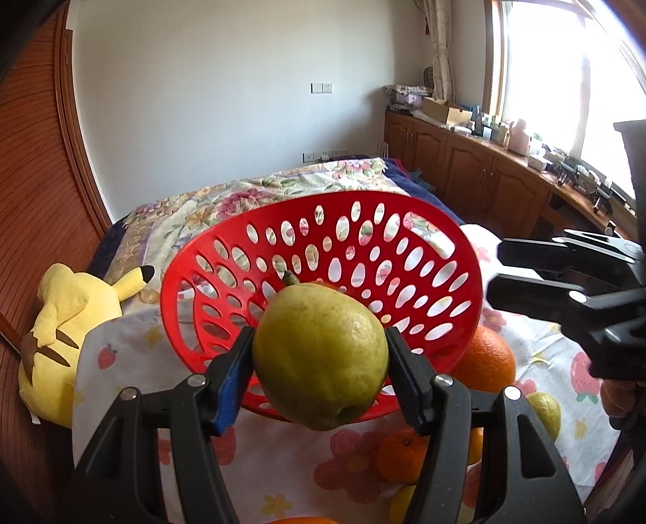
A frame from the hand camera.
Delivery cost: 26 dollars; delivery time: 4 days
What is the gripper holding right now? A yellow-green pear-like fruit
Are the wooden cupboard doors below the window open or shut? The wooden cupboard doors are shut.
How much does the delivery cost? The delivery costs 26 dollars.
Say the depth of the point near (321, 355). 3.2 in from the camera.
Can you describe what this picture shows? A black gripper holds a yellow-green fruit in front of a red basket in a bedroom, with oranges on a fruit-and-flower print cloth, a yellow plush toy to the left and a bed behind.
